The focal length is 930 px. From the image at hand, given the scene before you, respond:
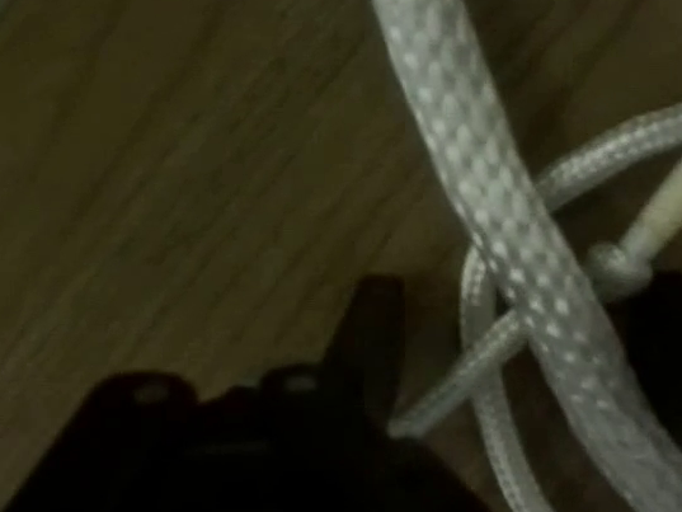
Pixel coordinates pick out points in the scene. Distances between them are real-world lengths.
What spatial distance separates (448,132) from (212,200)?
1.74 inches

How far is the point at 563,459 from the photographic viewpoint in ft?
0.591

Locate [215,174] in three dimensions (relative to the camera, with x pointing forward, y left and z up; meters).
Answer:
(0.164, 0.022, 0.014)

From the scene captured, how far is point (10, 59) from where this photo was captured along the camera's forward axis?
0.518ft

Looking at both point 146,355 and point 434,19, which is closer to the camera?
point 434,19

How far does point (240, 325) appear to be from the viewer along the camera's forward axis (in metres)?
0.171

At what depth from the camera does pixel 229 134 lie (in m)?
0.163

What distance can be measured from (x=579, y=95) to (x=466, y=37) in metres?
0.028

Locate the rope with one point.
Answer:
(434, 43)

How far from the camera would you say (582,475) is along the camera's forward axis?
0.181m

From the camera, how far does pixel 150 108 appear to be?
0.161 m

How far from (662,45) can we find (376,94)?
5.1cm

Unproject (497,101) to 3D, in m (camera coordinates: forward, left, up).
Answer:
(0.152, -0.026, 0.026)

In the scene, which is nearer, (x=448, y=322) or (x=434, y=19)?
(x=434, y=19)

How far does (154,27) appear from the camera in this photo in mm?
158

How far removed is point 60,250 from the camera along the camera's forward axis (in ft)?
0.546

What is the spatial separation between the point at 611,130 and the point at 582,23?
0.020 meters
